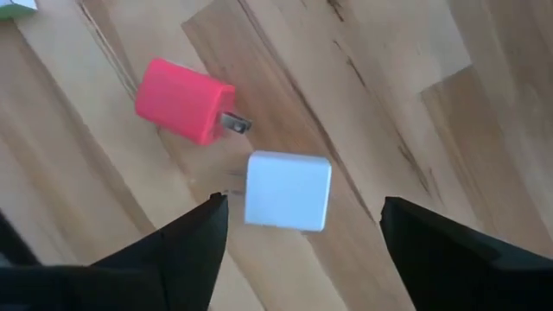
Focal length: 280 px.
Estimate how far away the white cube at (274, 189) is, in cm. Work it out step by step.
Real size ≈ 4.4 cm
Endpoints: (245, 187), (329, 195)
Apparent size = √((329 − 245)² + (195 − 187)²) = 84 px
Depth = focal length × real size / apparent size = 280 × 4.4 / 84 = 14.7 cm
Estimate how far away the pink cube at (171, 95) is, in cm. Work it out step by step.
Real size ≈ 4.0 cm
Endpoints: (142, 83), (219, 117)
Apparent size = √((219 − 142)² + (117 − 83)²) = 84 px
Depth = focal length × real size / apparent size = 280 × 4.0 / 84 = 13.3 cm
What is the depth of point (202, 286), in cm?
8.0
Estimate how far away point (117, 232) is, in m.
0.192
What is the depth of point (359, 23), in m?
0.152
